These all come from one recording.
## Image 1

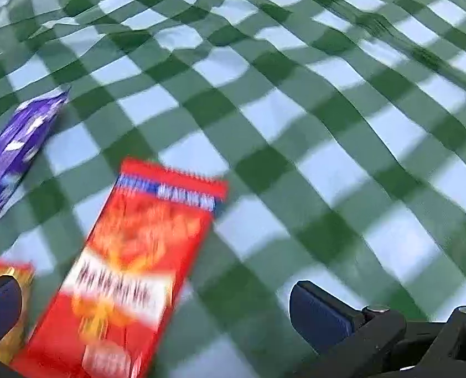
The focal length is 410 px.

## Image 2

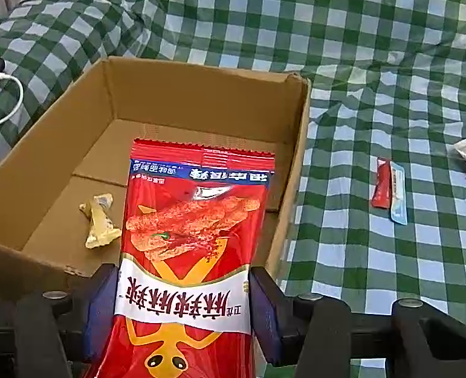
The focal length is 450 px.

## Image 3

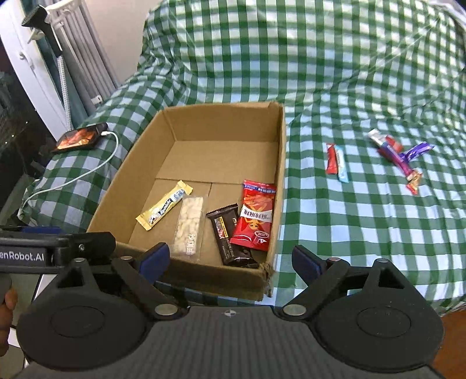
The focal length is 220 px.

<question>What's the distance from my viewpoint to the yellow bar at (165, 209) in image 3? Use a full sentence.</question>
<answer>From the lens, the yellow bar at (165, 209) in image 3 is about 40 centimeters away.</answer>
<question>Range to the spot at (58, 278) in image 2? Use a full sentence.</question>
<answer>The depth of the spot at (58, 278) in image 2 is 33 centimeters.</answer>
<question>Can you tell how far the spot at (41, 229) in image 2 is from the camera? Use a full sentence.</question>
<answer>Looking through the camera, the spot at (41, 229) in image 2 is about 48 centimeters away.</answer>
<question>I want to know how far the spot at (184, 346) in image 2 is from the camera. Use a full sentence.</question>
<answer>The camera sees the spot at (184, 346) in image 2 at a depth of 13 centimeters.</answer>
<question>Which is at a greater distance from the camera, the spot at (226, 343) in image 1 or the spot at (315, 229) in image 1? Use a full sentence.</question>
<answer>Of the pair the spot at (226, 343) in image 1 and the spot at (315, 229) in image 1, the one farther out is the spot at (315, 229) in image 1.</answer>
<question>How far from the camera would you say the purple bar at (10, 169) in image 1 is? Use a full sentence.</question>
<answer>The estimated depth of the purple bar at (10, 169) in image 1 from the camera is 23 centimeters.</answer>
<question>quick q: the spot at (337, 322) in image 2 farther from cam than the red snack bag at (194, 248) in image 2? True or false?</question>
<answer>false</answer>
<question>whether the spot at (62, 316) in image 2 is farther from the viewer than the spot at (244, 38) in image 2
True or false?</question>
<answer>false</answer>
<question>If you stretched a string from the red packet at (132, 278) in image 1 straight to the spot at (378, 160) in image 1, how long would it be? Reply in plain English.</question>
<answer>Straight-line distance, the red packet at (132, 278) in image 1 to the spot at (378, 160) in image 1: 15 centimeters.</answer>
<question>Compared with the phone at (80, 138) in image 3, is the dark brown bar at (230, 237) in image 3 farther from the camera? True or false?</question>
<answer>false</answer>
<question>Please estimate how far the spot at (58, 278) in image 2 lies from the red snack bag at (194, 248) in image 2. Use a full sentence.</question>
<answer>The red snack bag at (194, 248) in image 2 lies at a distance from the spot at (58, 278) in image 2 of about 22 centimeters.</answer>
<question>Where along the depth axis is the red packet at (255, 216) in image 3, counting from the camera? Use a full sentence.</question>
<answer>In camera coordinates, the red packet at (255, 216) in image 3 has a depth of 36 centimeters.</answer>
